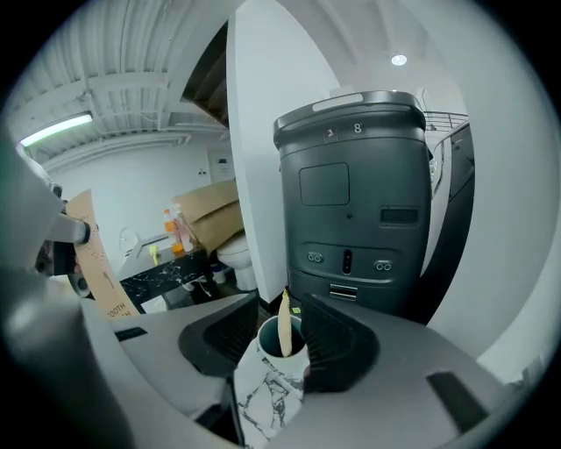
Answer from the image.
Kindly provide the distance between pixel column 240, row 142 and pixel column 246, row 286. (in mm) Number only.

1066

For this image, determine the depth of pixel column 354, row 288. (in mm) Number only.

415

Of the two, pixel column 237, row 221 and pixel column 244, row 110, which is closest to the camera?

pixel column 244, row 110

